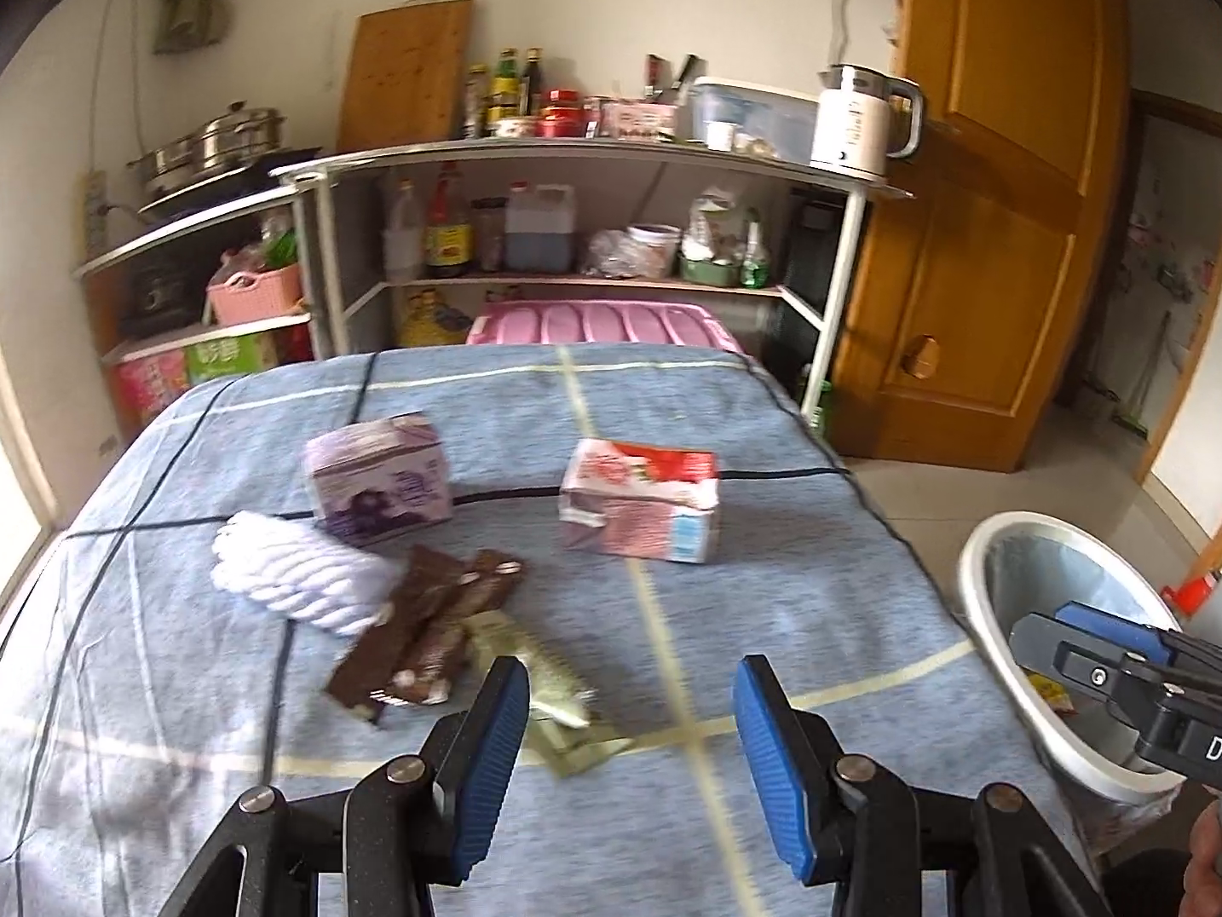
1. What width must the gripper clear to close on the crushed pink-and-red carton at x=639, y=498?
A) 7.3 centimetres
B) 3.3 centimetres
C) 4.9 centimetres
A
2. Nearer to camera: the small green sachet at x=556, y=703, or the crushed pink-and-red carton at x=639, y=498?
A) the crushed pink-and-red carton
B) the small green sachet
B
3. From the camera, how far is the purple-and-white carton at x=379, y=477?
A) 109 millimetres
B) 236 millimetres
B
